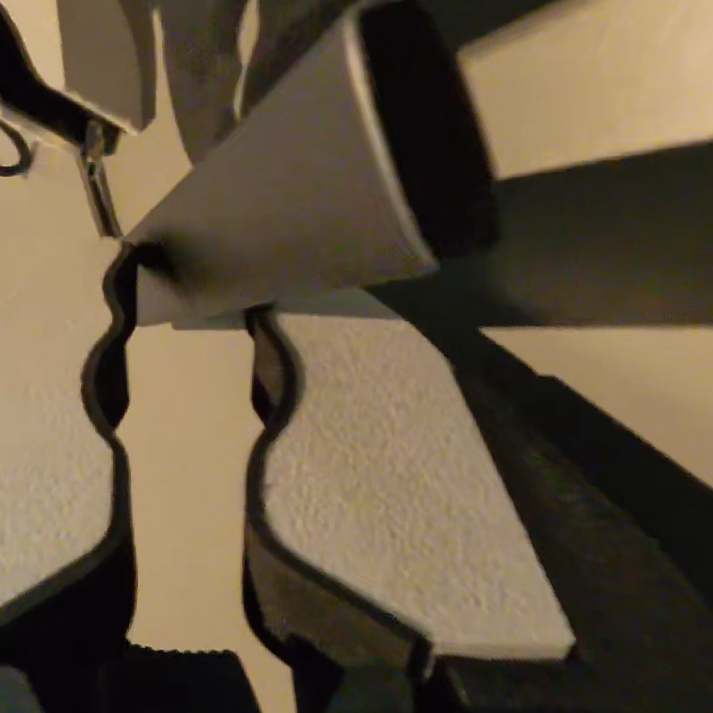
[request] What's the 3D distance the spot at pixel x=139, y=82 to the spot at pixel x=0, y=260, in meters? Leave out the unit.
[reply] 0.160
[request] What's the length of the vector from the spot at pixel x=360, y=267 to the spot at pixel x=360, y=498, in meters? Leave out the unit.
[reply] 0.027
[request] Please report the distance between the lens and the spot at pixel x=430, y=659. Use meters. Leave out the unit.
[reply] 0.067
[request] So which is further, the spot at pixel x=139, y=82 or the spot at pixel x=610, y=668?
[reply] spot at pixel x=139, y=82
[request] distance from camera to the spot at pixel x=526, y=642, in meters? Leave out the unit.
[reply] 0.069
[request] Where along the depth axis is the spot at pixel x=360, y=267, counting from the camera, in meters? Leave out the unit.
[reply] 0.063
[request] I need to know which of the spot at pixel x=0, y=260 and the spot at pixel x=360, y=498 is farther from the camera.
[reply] spot at pixel x=0, y=260
